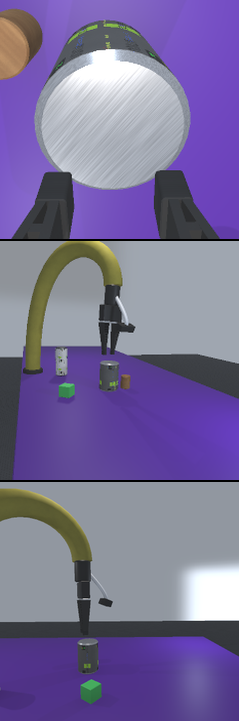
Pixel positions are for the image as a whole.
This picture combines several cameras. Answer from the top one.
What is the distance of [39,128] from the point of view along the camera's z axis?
0.139m

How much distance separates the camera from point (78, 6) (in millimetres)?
219

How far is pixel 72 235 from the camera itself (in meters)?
0.313

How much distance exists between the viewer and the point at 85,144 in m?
0.143

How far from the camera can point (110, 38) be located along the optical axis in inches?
5.95

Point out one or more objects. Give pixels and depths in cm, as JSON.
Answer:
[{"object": "can", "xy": [111, 109], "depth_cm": 13.6}, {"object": "cylinder", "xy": [3, 43], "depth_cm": 17.6}]

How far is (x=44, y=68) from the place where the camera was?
0.776 feet
